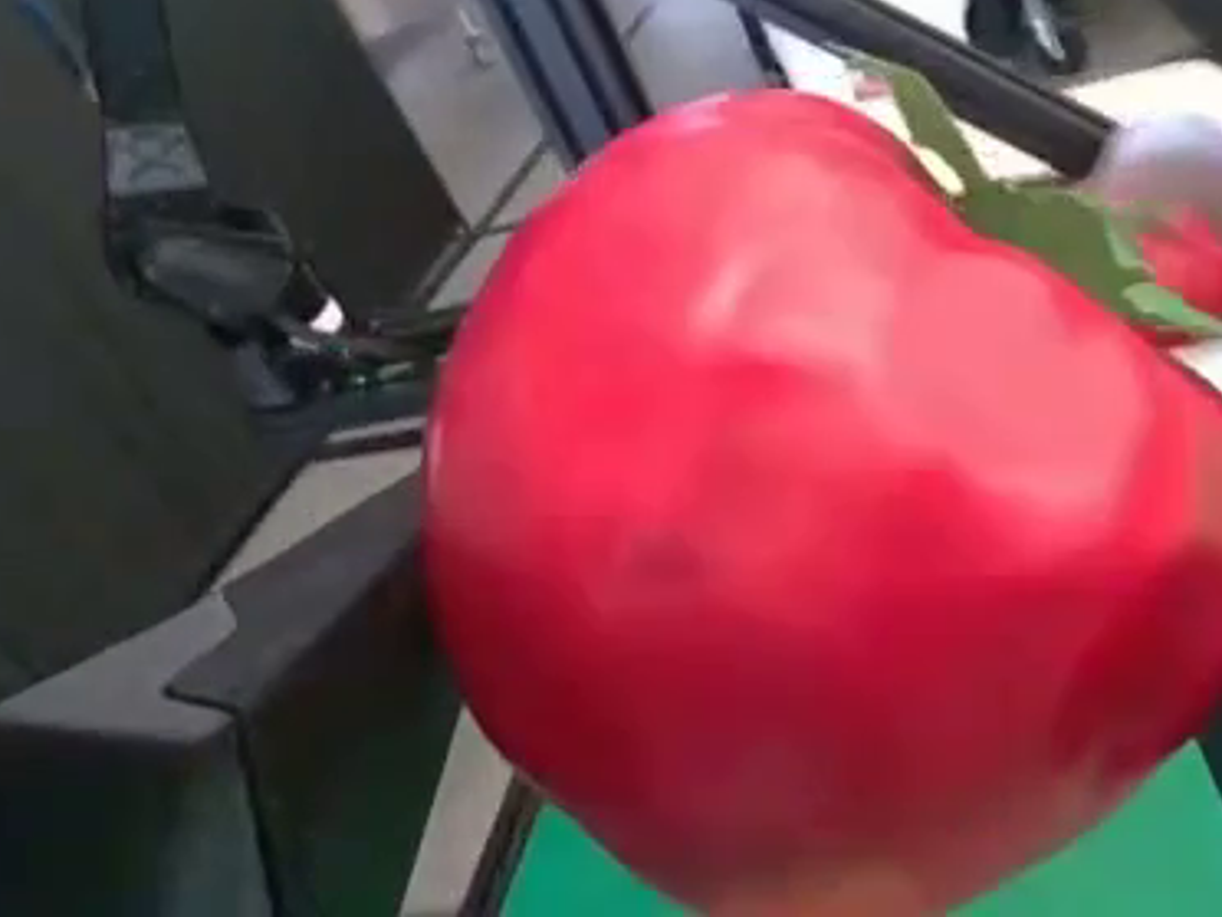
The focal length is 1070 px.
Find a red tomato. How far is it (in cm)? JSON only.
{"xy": [836, 507], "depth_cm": 7.0}
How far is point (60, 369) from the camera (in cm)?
194.3
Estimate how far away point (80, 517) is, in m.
1.932
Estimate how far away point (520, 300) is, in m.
0.082
